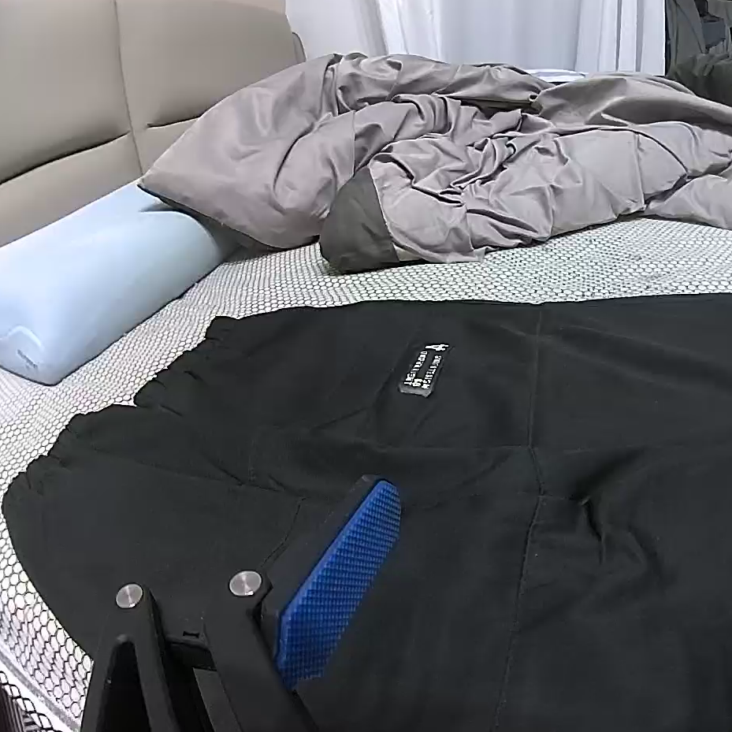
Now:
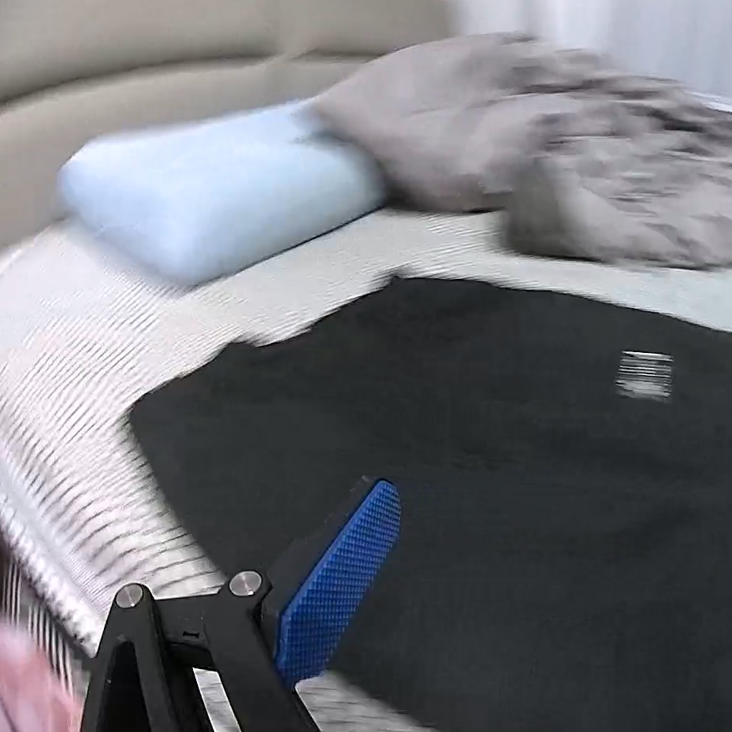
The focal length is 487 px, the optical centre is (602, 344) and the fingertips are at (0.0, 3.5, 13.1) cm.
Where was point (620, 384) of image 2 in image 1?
[417, 382]
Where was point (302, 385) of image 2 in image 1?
[131, 447]
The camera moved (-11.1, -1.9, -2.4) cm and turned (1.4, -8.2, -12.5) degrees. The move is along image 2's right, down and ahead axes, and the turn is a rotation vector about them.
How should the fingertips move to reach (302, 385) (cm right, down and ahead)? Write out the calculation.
Match in image 1: (131, 447)
Lens distortion: too large to triangulate
Depth by eye ≈ 29.1 cm
Right of the camera ≈ -20.8 cm
Down from the camera ≈ 2.9 cm
Offset = (right, down, depth) - fingertips = (-20.8, 2.9, 29.1) - (0.0, 3.5, 13.1) = (-20.8, -0.6, 16.0) cm
Between the fingers? no
